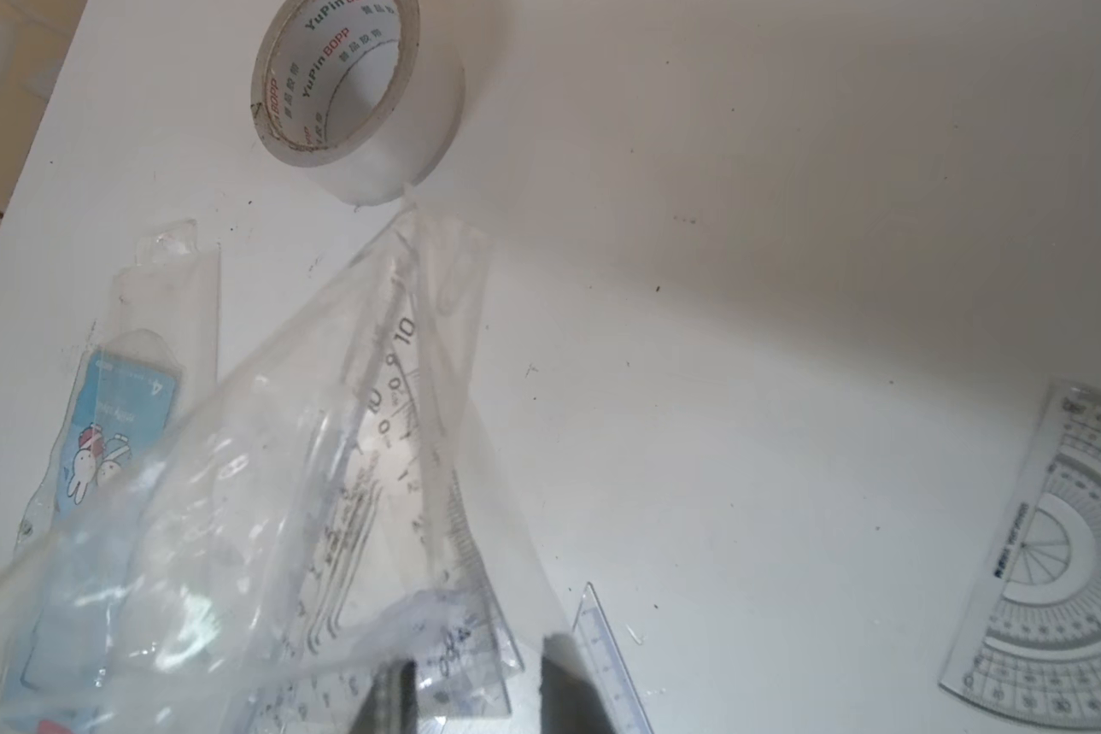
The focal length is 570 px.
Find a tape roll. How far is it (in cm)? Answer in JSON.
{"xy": [360, 75], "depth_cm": 31.3}
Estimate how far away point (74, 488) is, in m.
0.362
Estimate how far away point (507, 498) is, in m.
0.249
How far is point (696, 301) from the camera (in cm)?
23.0
